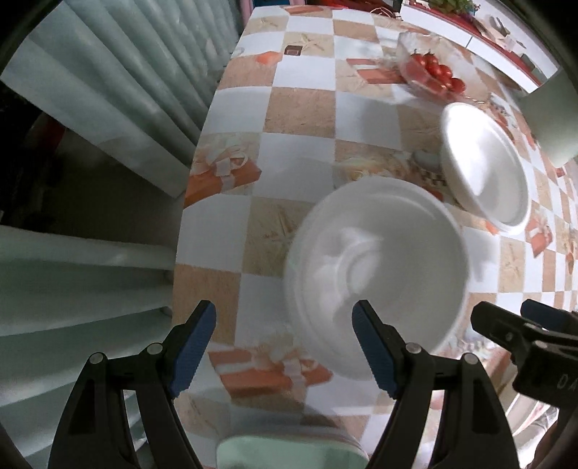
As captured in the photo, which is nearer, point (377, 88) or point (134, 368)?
point (134, 368)

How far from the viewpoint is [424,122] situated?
17.7 cm

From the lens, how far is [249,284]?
17.8 centimetres

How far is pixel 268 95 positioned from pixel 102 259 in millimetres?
519

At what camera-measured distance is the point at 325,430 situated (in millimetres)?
152

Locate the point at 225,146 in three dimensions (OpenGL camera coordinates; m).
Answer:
(-0.056, 0.094, -0.193)

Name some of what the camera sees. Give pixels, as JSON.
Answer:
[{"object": "pale green kettle", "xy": [552, 119]}]

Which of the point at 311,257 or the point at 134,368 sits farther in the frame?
the point at 311,257

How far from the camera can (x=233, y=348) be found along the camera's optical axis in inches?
6.80

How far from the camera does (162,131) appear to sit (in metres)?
0.61

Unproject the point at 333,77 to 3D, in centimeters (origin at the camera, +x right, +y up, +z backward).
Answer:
(5.5, 18.4, -19.0)

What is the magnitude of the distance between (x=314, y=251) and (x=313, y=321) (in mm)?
46

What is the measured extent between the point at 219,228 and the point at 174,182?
75.8 cm

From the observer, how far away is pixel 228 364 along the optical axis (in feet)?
0.56

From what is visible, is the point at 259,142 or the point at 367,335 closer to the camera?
the point at 367,335

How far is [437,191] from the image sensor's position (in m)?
0.17

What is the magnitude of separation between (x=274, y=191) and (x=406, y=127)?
6.00 inches

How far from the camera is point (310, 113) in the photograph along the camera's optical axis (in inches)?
7.42
